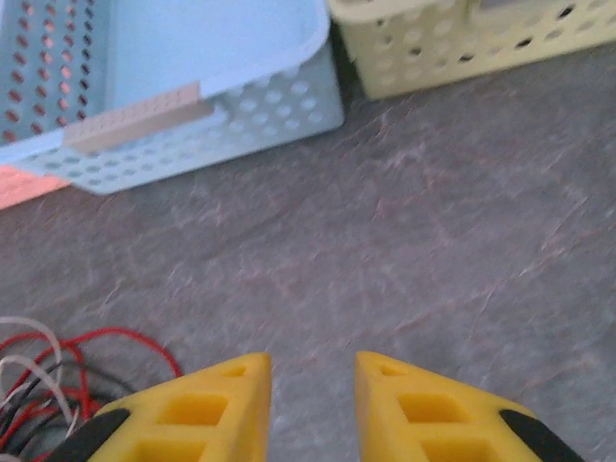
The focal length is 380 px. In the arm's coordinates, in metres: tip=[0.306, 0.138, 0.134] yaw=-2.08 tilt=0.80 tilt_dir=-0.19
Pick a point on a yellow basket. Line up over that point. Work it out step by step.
Yellow basket: pixel (407, 45)
Where the gripper would land: (381, 356)
Error right in the image ≈ 0.029 m
Error up in the image ≈ 0.150 m
Image right, in the arm's axes = (cos(yaw), sin(yaw)) = (cos(-2.08), sin(-2.08)) = (-0.487, -0.873)
Image up, in the arm's axes = (-sin(yaw), cos(yaw)) = (0.873, -0.487)
Move = error right × image right + error up × image up = 0.029 × (-0.487, -0.873) + 0.150 × (0.873, -0.487) = (0.117, -0.098) m
Target = tip + move = (0.306, 0.138) + (0.117, -0.098) = (0.423, 0.040) m
Distance to move = √(0.117² + (-0.098)²) = 0.153 m
Lined up already (within 0.02 m)? 0.153 ≥ 0.02, so no
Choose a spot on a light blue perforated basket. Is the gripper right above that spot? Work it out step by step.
Light blue perforated basket: pixel (90, 66)
Where the gripper would land: (381, 356)
Error right in the image ≈ -0.216 m
Error up in the image ≈ 0.222 m
Image right, in the arm's axes = (cos(yaw), sin(yaw)) = (cos(-2.08), sin(-2.08)) = (-0.487, -0.873)
Image up, in the arm's axes = (-sin(yaw), cos(yaw)) = (0.873, -0.487)
Move = error right × image right + error up × image up = -0.216 × (-0.487, -0.873) + 0.222 × (0.873, -0.487) = (0.299, 0.080) m
Target = tip + move = (0.306, 0.138) + (0.299, 0.080) = (0.605, 0.218) m
Distance to move = √(0.299² + 0.080²) = 0.310 m
Lined up (within 0.02 m)? 0.310 ≥ 0.02, so no
